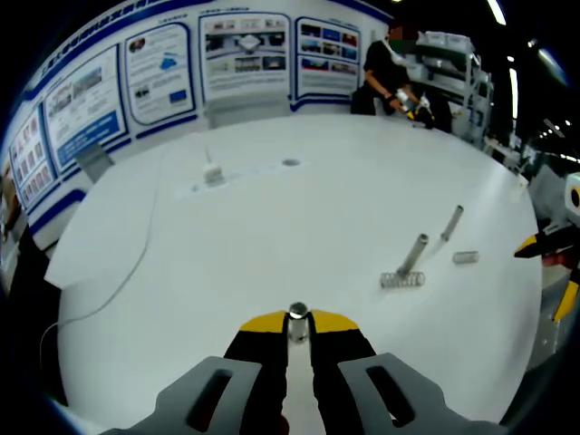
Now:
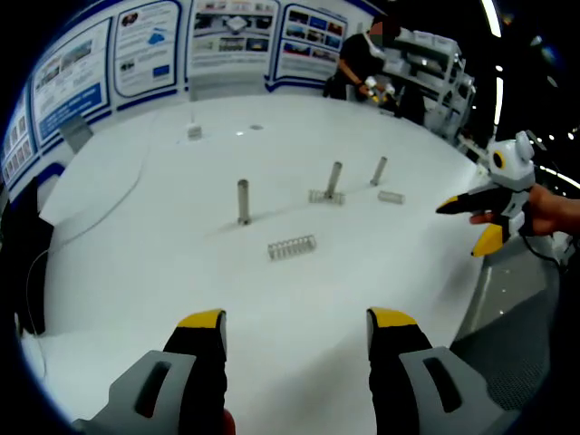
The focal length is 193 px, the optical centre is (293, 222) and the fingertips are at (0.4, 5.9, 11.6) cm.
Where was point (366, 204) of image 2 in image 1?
[443, 274]
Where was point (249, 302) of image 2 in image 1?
out of view
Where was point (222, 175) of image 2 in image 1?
[257, 236]
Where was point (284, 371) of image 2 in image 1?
out of view
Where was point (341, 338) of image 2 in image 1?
out of view
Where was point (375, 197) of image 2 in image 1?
[450, 260]
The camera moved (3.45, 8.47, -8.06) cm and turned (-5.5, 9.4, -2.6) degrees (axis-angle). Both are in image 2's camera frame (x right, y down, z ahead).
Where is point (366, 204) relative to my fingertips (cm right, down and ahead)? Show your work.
Match in image 1: (443, 274)
Lens distortion: too large to triangulate
Depth by eye ~ 29.2 cm
Right of the camera ~ 11.8 cm
Down from the camera ~ -2.8 cm
Offset = (right, down, depth) - fingertips = (11.8, -2.8, 29.2) - (0.4, 5.9, 11.6) = (11.4, -8.7, 17.6) cm
Between the fingers? no
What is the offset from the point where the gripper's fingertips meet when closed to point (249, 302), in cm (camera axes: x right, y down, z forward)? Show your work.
Match in image 1: out of view, so can't triangulate
Depth by eye ~ 16.3 cm
Right of the camera ~ -4.0 cm
Down from the camera ~ 7.4 cm
Offset = (right, down, depth) - fingertips = (-4.0, 7.4, 16.3) - (0.4, 5.9, 11.6) = (-4.4, 1.5, 4.7) cm
Between the fingers? no
